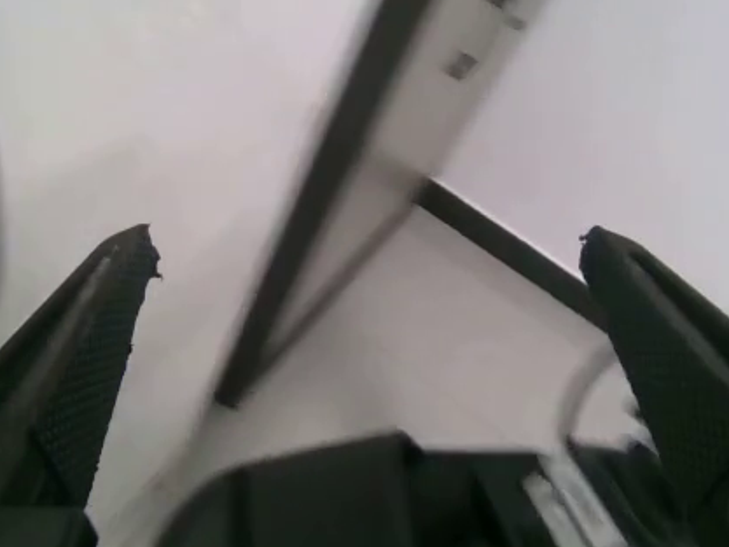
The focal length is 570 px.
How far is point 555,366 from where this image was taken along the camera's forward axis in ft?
4.131

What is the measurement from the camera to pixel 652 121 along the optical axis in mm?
1055

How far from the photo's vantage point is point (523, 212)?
1248 mm

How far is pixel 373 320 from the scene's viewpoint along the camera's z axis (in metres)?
1.080

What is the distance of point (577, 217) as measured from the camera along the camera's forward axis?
3.971 ft

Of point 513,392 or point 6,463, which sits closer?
point 6,463

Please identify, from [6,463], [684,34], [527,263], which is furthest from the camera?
[527,263]

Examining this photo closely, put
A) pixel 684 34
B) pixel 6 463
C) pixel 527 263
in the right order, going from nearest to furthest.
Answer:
pixel 6 463, pixel 684 34, pixel 527 263

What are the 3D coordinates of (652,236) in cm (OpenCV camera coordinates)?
(57.2, -7.4, 117.5)

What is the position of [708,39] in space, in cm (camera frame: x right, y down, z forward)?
(55.9, -38.2, 95.5)

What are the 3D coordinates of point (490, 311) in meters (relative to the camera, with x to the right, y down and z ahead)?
(0.271, 0.084, 1.279)

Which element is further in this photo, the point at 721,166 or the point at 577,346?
the point at 577,346

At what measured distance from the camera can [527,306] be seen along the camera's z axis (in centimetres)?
133.3

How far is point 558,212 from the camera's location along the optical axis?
1.221 m

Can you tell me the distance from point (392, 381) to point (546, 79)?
625 millimetres

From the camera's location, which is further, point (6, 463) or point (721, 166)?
point (721, 166)

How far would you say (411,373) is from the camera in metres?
1.047

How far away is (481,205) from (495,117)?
202mm

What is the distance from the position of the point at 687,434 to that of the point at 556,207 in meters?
1.182

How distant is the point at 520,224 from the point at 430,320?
1.001 feet

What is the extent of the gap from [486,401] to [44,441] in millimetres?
1089

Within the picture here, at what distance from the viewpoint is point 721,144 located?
1040 mm

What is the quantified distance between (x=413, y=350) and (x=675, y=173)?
0.591 meters
